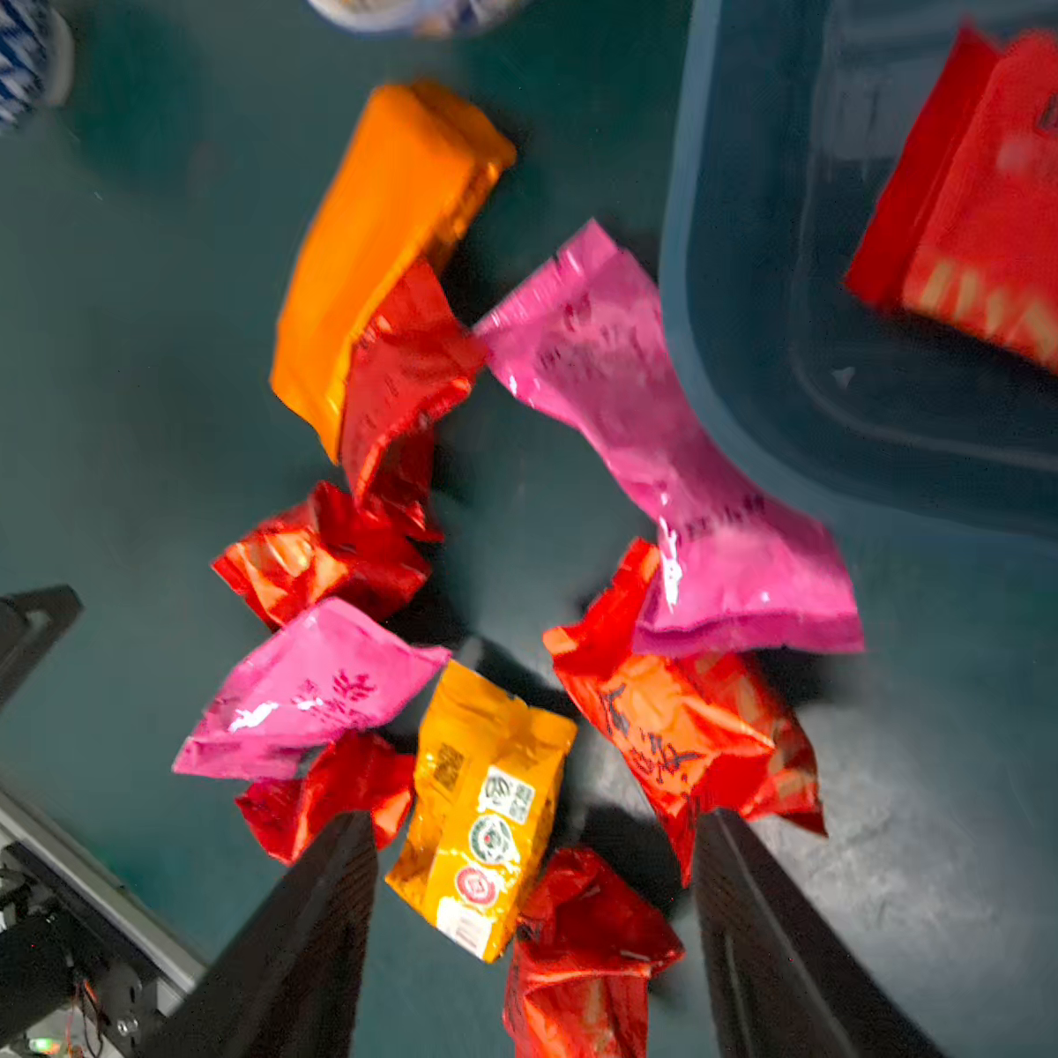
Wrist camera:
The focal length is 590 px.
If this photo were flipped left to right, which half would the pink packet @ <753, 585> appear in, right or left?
left
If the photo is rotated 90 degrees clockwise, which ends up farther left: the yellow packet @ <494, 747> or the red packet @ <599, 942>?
the red packet
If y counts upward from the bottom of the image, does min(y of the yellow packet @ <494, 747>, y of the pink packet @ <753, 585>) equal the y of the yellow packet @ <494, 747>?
yes
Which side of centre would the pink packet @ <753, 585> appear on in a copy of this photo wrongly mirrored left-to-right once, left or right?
left
